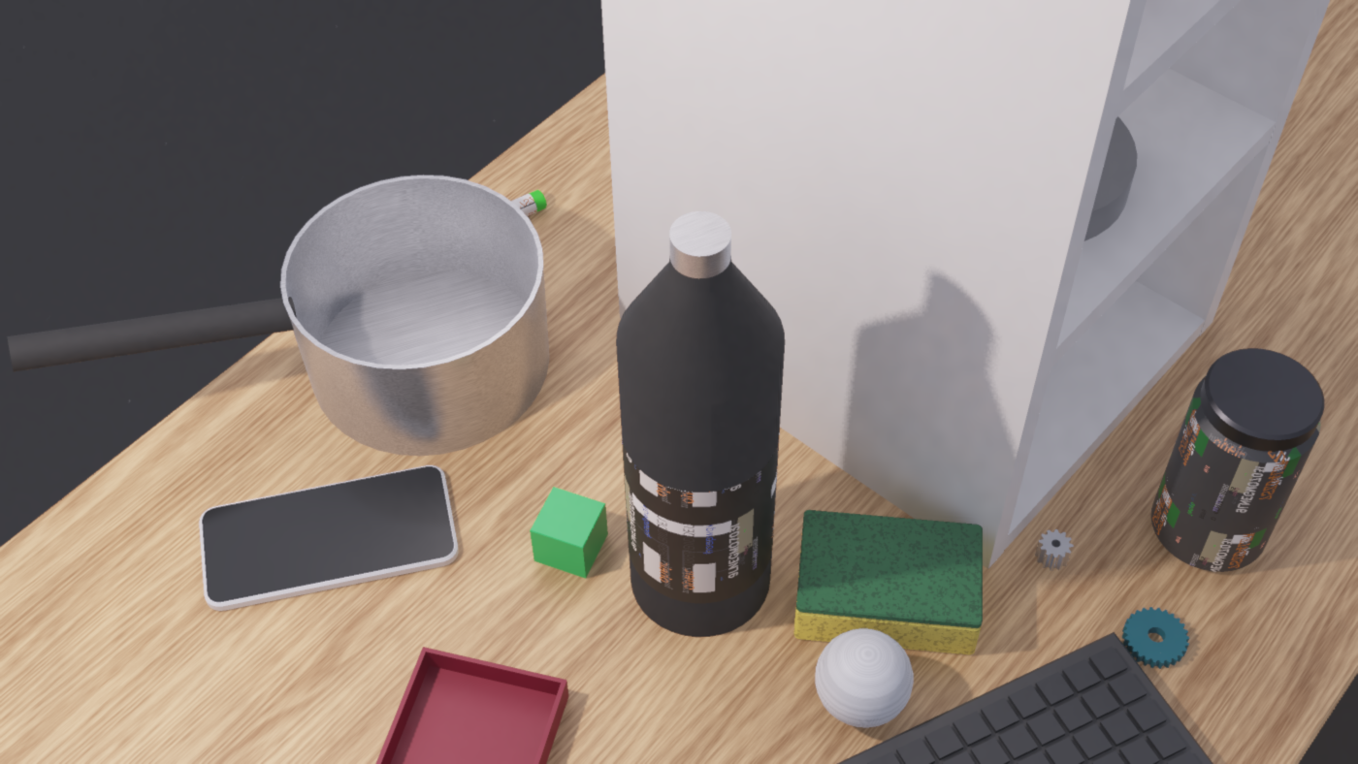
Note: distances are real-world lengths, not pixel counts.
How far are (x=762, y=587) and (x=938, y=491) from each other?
125 mm

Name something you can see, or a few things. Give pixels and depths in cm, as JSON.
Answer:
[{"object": "ball", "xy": [863, 678], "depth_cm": 95.3}, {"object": "phone", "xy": [326, 537], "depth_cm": 106.9}]

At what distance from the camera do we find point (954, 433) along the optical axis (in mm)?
994

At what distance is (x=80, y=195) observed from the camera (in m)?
2.298

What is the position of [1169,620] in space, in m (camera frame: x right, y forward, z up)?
(0.299, 1.027, -0.146)

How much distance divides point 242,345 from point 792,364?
1.228 metres

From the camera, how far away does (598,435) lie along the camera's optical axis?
1127 mm

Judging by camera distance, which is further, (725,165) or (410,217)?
(410,217)

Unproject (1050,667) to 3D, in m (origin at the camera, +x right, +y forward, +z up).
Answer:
(0.221, 1.000, -0.169)

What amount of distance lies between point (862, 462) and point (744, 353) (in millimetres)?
263

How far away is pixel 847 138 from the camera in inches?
35.24

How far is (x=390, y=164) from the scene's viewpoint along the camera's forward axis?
2329 mm

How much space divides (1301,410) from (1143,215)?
14.2 centimetres

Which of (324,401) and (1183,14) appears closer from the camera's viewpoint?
(1183,14)

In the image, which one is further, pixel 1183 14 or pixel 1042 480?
pixel 1042 480

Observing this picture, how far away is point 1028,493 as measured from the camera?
42.30 inches

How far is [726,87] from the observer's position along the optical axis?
942 millimetres

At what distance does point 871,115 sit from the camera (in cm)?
87.0
